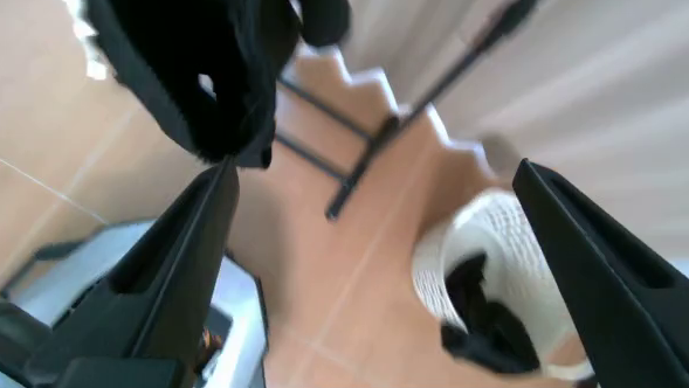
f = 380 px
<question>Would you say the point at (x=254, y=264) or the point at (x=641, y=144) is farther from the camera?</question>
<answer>point at (x=254, y=264)</answer>
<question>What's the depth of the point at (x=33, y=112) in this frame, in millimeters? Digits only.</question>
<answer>1091</answer>
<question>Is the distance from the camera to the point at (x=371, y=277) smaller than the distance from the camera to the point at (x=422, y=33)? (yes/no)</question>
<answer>No</answer>
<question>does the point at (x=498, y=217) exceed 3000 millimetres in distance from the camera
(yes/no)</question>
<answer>No</answer>
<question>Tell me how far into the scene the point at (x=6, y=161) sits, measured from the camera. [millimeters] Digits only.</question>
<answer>1051</answer>
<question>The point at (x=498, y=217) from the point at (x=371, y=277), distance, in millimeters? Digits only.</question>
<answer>431</answer>
